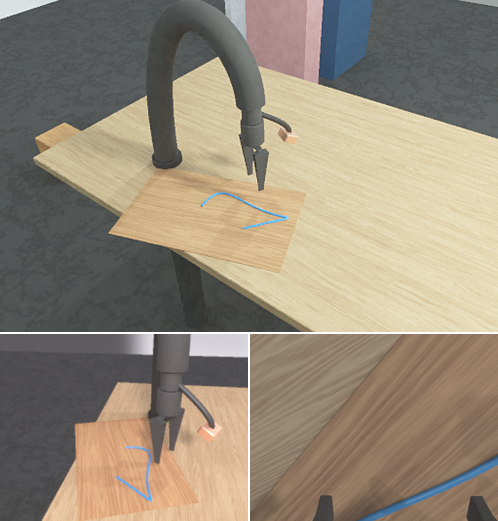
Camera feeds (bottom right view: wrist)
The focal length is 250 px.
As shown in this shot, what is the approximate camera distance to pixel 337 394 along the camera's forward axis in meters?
0.153

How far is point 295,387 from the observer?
150mm

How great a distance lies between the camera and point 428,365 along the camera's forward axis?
0.145 meters

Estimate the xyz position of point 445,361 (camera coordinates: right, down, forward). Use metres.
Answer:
(0.041, -0.038, 0.144)

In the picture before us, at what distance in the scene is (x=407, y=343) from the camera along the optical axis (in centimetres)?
13.9

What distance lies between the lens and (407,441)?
16.8cm

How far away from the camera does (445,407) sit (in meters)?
0.158

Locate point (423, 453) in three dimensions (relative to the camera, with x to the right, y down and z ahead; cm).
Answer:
(3.3, 1.7, 17.3)

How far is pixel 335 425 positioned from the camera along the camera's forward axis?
161 millimetres

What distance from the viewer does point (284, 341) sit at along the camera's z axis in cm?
13.7

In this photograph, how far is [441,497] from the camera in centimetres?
19.1
